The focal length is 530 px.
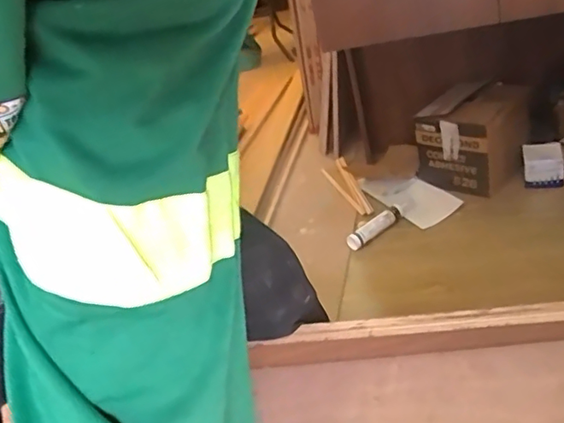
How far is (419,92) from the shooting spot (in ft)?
5.930

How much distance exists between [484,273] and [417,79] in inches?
30.58

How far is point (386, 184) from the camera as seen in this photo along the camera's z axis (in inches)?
73.24

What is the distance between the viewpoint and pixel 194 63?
0.729ft

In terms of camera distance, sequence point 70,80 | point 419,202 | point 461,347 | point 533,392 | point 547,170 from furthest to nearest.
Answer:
point 419,202 > point 547,170 > point 461,347 > point 533,392 > point 70,80

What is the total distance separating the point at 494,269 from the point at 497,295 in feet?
0.363

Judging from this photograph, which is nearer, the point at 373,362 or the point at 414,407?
the point at 414,407

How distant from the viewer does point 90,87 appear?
0.688 ft

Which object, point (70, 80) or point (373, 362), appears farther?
point (373, 362)

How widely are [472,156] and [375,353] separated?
106.3 centimetres

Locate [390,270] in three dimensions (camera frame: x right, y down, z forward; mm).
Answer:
(316, 170, 1491)

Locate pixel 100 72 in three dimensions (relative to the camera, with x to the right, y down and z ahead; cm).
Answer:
(-6.3, -5.0, 20.8)

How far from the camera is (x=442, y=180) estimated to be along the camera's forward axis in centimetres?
170.1

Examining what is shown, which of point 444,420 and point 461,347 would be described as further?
point 461,347

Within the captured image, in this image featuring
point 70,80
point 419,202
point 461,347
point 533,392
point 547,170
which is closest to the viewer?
point 70,80

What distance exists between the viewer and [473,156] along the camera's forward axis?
1.586 meters

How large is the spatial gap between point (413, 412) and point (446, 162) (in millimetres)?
1193

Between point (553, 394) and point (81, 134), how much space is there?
589 millimetres

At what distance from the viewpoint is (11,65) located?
206 millimetres

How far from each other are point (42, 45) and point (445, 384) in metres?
0.593

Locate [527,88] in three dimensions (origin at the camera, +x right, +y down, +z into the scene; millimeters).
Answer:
(830, -416, 1694)

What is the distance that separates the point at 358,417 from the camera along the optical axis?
0.636 m

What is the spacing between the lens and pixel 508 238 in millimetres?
1487
